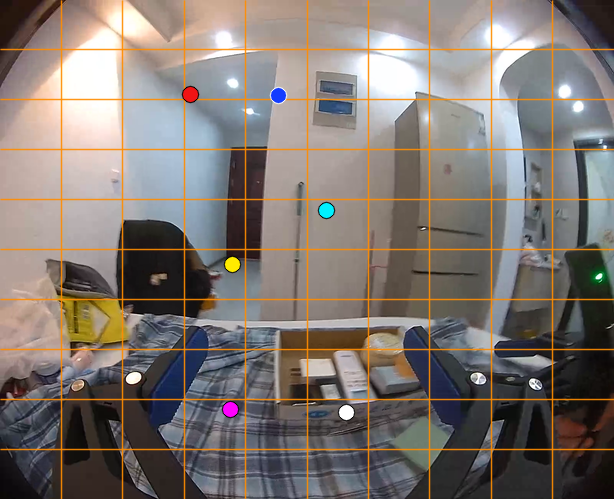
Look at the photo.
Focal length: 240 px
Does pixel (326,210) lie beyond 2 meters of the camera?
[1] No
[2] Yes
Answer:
[1]
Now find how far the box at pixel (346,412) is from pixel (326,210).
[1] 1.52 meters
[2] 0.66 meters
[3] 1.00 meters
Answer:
[1]
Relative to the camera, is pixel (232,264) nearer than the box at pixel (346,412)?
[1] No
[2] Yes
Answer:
[1]
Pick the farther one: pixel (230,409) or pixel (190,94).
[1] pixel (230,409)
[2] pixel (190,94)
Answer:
[2]
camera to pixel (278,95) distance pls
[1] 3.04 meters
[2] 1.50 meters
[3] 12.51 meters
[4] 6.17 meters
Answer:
[2]
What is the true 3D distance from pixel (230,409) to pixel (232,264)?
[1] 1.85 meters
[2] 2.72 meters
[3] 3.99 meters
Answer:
[3]
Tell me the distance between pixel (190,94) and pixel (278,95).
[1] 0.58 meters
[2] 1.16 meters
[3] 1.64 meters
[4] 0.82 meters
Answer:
[3]
